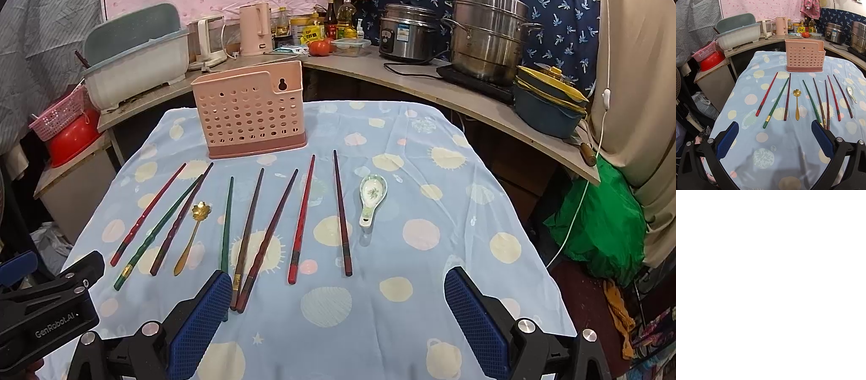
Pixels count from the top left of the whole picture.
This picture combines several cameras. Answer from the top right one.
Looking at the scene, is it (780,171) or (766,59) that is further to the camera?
(766,59)

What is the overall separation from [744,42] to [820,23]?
4.120 ft

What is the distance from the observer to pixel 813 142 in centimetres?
18.5

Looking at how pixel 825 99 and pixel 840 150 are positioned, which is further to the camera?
pixel 825 99

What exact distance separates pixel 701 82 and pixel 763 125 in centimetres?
72.4

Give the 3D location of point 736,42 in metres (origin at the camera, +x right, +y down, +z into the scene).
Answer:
(-0.302, -0.452, 0.640)

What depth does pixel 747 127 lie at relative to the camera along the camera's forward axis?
9.37 inches

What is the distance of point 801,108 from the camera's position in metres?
0.268

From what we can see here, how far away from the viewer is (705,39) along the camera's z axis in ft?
2.071

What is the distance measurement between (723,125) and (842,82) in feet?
1.665

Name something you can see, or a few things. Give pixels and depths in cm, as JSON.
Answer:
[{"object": "pink holder", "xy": [805, 56], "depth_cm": 35.0}, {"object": "blue cloth", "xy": [788, 146], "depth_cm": 18.9}, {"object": "gold spoon", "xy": [797, 102], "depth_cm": 28.6}]

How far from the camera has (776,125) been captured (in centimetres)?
23.6

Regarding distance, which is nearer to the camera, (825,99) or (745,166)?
(745,166)

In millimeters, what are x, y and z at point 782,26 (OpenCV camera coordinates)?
(131, -815, 846)

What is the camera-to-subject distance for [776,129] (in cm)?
22.8

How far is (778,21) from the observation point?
80.7 cm

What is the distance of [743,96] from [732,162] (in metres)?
0.233

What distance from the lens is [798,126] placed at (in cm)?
22.6
